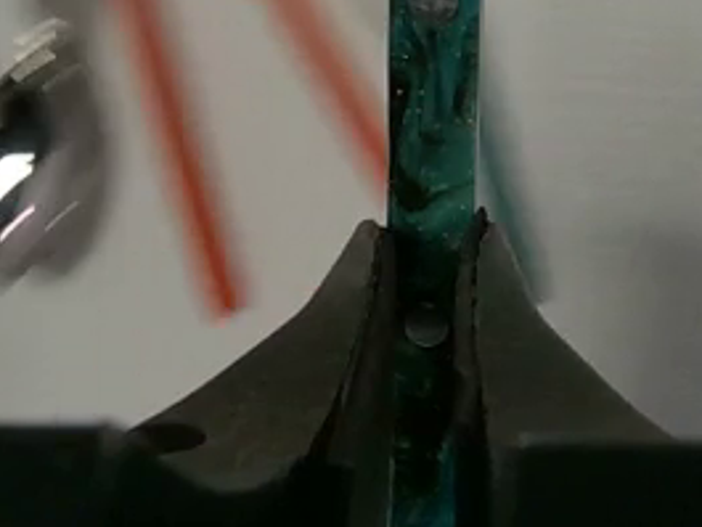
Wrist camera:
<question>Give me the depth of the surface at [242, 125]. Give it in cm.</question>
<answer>25.6cm</answer>
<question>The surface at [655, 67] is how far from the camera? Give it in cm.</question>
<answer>20.0cm</answer>
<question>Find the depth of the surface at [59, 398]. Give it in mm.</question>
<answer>316mm</answer>
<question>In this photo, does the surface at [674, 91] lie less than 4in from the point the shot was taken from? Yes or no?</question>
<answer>no</answer>
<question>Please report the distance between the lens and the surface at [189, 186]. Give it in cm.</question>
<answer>26.9cm</answer>
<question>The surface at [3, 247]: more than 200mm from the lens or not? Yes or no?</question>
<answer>yes</answer>
